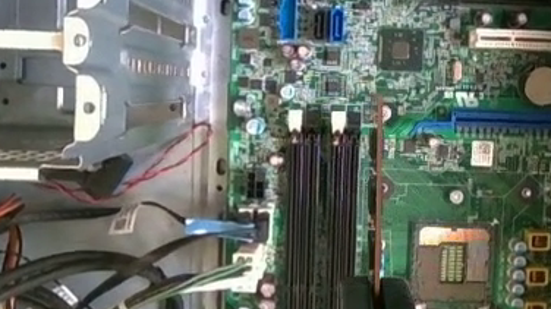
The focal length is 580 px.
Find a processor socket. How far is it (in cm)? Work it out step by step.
Pixel: (450, 259)
Endpoints: (413, 264), (492, 268)
Apparent size = √((492 − 413)² + (268 − 264)²) = 79 px
Real size ≈ 4.2 cm
Distance from the camera = focal length × real size / apparent size = 580 × 4.2 / 79 = 30.8 cm
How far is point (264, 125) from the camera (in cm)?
29.7
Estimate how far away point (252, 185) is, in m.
0.297
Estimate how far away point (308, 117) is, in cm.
29.8
